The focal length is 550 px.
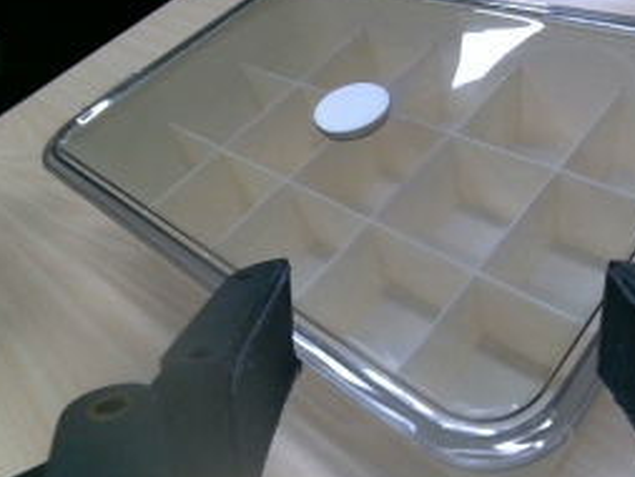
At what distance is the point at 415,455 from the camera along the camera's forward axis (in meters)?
0.216

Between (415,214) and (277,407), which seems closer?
(277,407)

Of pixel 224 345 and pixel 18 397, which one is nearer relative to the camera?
pixel 224 345

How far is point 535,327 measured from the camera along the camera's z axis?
198mm

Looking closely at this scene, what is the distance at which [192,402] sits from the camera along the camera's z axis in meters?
0.072

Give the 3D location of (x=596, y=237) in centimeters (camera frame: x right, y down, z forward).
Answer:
(12.8, -0.1, 23.5)

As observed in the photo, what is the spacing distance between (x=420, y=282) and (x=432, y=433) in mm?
112

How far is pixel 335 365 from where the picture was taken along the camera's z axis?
0.160 metres

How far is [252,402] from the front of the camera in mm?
78

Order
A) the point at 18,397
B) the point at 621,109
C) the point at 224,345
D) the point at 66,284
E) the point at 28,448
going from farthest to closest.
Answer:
1. the point at 66,284
2. the point at 18,397
3. the point at 28,448
4. the point at 621,109
5. the point at 224,345

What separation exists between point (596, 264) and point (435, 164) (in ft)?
0.297

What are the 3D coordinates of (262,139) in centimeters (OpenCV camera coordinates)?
(-3.1, -5.7, 32.6)

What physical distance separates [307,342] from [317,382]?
0.092m

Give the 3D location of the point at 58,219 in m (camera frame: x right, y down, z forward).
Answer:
(-0.179, -0.012, 0.412)

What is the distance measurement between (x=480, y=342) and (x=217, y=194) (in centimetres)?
16.9

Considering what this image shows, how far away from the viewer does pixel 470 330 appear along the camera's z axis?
0.221 metres

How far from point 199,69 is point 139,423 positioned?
311 millimetres

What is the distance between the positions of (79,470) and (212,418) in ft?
0.055

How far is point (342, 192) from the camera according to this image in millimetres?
305

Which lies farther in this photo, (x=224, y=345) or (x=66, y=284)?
(x=66, y=284)

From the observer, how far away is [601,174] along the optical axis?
26.3 cm

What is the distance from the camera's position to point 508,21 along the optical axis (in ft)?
0.891

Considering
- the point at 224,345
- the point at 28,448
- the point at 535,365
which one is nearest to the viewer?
the point at 224,345
